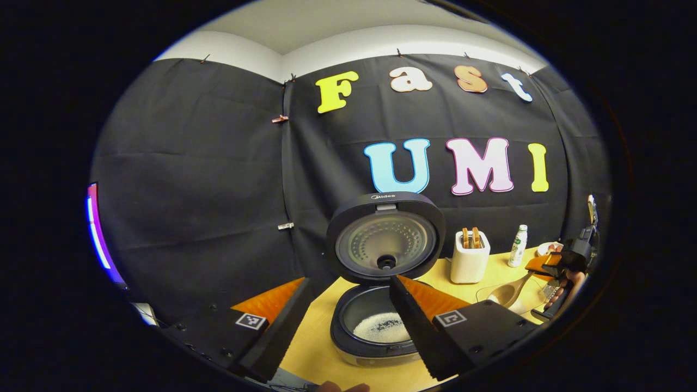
| depth order the surface at 324,311 vs the surface at 409,103 - farther | the surface at 409,103 |
| nearest pick (the surface at 474,110, the surface at 267,141) | the surface at 474,110 |
| distance the surface at 409,103 to the surface at 267,141 | 80.9 centimetres |
| distance camera to the surface at 375,176 | 82.7 centimetres |
